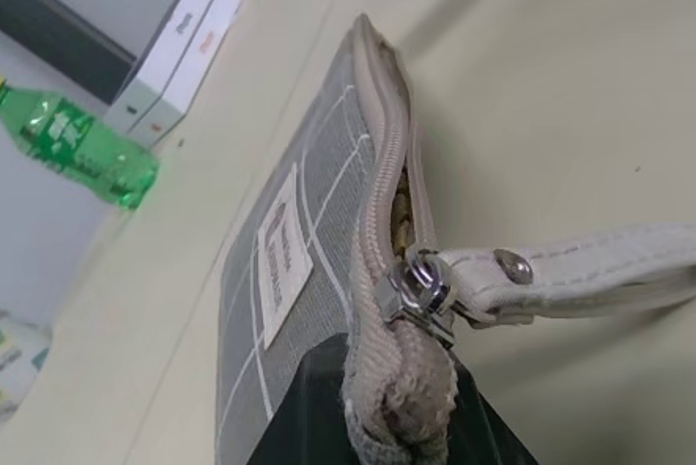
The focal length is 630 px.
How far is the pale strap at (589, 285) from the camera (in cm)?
9.9
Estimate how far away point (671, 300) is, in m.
0.10
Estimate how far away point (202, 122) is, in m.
0.51
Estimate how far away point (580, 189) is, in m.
0.14
